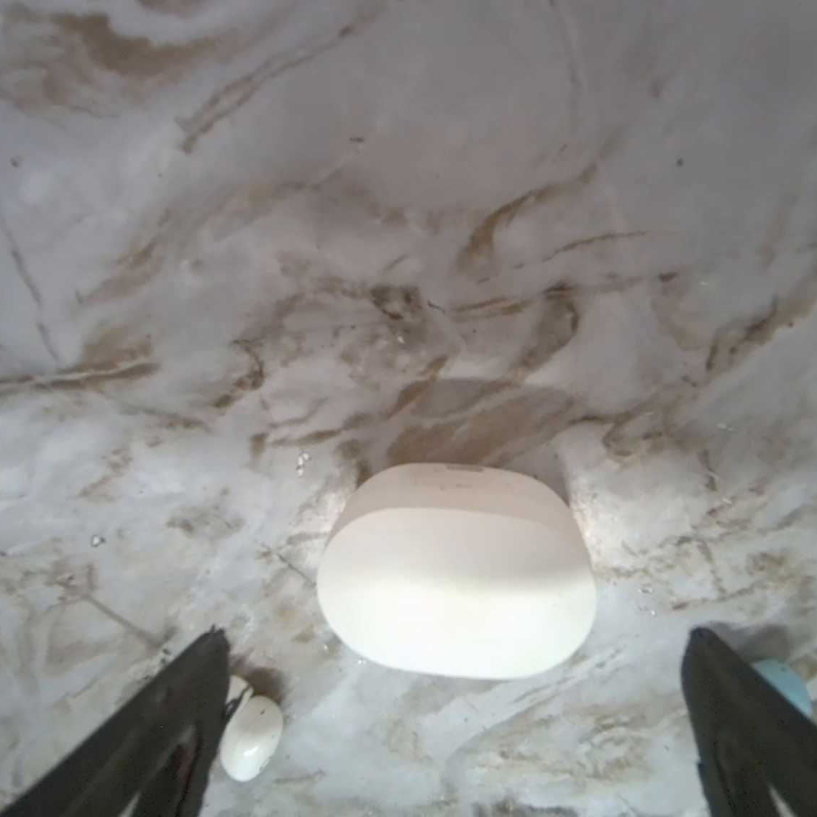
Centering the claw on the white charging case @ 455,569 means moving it 0.001m to the left and 0.012m up.
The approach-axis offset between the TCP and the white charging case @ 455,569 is 0.010m.
